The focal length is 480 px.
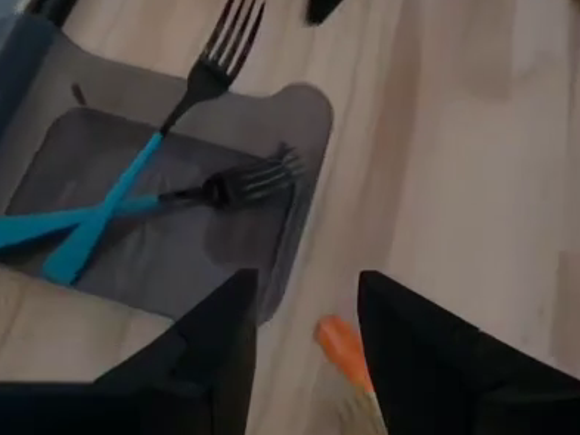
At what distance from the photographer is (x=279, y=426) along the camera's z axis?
0.267 meters

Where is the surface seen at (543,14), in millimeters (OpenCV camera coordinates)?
(207, -167, 394)

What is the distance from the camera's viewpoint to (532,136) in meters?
0.350

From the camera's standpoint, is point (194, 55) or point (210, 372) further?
point (194, 55)

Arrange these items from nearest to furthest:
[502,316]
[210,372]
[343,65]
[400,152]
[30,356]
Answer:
1. [210,372]
2. [30,356]
3. [502,316]
4. [400,152]
5. [343,65]

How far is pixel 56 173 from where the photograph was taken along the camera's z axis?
30.6 cm

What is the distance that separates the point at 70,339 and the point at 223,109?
0.165m

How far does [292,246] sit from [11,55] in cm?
19.9

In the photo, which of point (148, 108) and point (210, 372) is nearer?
point (210, 372)

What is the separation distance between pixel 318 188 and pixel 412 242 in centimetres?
7.1

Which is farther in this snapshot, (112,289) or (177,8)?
(177,8)

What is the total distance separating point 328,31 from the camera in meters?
0.370

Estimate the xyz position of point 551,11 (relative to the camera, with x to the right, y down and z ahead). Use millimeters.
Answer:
(214, -170, 396)

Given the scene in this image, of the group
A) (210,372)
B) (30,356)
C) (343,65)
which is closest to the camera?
(210,372)

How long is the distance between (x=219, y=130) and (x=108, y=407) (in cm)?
29.4

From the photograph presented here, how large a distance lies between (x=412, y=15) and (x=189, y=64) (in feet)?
0.596

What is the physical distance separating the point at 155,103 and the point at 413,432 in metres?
0.267

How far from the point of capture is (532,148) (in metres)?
0.346

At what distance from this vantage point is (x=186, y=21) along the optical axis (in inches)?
14.30

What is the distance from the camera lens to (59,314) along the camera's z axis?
0.910ft

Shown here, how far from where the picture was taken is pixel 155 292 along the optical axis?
11.27 inches

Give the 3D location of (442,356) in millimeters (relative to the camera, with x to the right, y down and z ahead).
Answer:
(21, 20, 68)

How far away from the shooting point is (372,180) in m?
0.327
